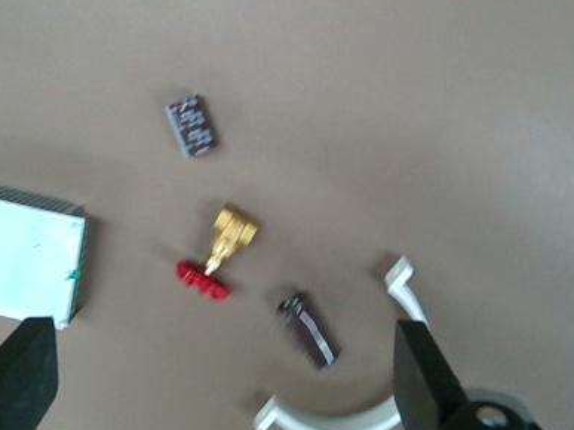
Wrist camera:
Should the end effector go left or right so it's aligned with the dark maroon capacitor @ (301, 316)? Right
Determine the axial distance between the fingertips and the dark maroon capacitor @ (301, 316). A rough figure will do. About 0.32 meters
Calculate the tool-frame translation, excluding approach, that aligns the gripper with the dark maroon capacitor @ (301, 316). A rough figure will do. 0.04 meters right; 0.12 meters down
